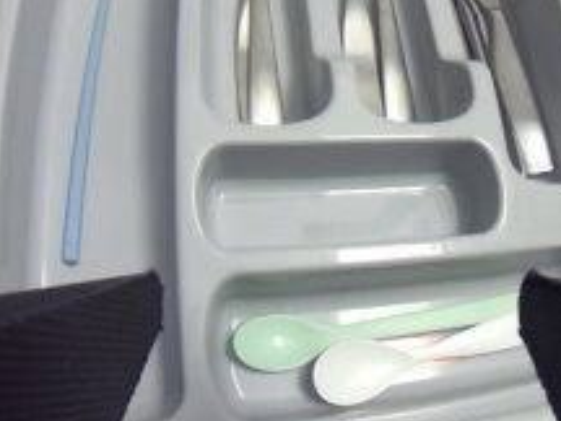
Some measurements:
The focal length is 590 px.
I want to know how far the spot at pixel x=50, y=406 is from the camera. Report lengths in centimeters. Round it.
Answer: 7
what is distance between the spot at pixel x=538, y=50 and the spot at pixel x=50, y=406
Report lengths in centimeters. Round it.
Answer: 30
Would you say the spot at pixel x=248, y=37 is behind the spot at pixel x=209, y=359, depth-wise, from the camera's view? Reply YES or NO.
Answer: YES
